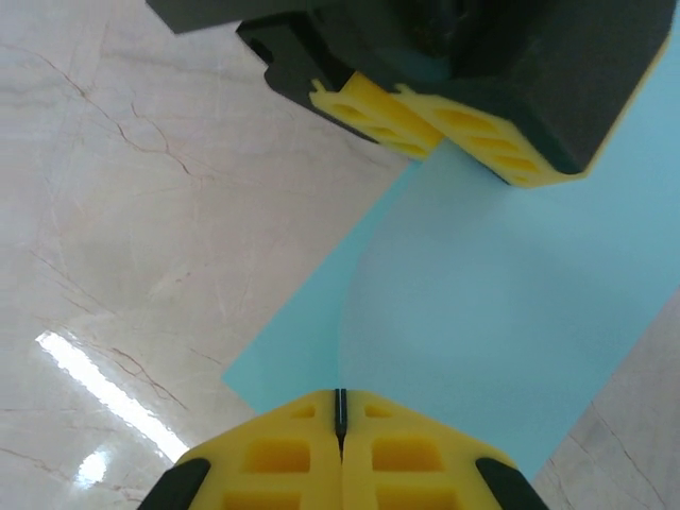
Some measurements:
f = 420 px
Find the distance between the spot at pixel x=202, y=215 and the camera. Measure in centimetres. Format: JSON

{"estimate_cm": 14.9}

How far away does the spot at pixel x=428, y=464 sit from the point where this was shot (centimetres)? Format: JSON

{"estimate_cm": 6.9}

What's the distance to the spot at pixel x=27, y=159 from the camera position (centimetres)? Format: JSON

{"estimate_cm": 15.1}

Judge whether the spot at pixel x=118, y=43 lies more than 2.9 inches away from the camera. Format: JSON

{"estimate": true}

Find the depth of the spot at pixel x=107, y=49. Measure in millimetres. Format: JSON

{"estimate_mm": 161}

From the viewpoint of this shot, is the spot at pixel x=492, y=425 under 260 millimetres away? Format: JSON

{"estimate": true}

